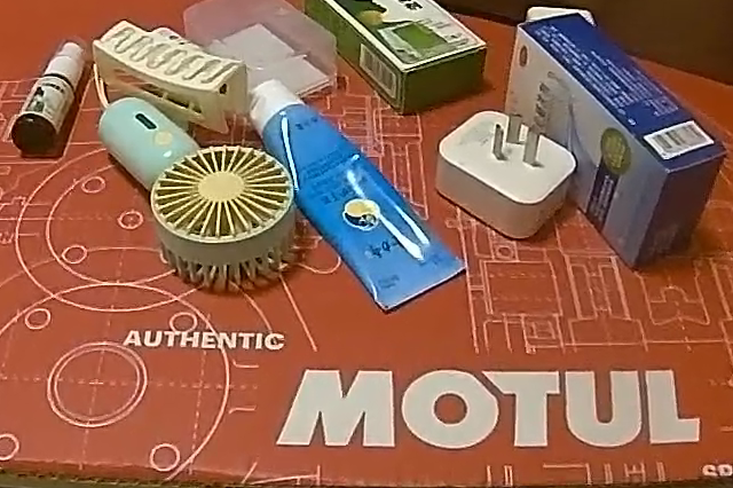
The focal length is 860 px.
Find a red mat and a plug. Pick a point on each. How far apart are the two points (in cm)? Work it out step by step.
Red mat: pixel (159, 363), depth ≈ 35.7 cm
Plug: pixel (506, 171), depth ≈ 38.1 cm
Gap across the image ≈ 17.8 cm
Depth gap = 38.1 - 35.7 = 2.4 cm
Straight-line distance = √(gap across the image² + depth gap²) = √(17.8² + 2.4²) = 18.0 cm
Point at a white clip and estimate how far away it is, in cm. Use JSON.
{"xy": [171, 71], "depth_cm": 41.7}
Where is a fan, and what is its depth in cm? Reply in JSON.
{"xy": [228, 214], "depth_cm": 36.2}
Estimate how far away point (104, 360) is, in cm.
36.0
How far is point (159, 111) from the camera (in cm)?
42.0
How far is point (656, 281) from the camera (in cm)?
36.8
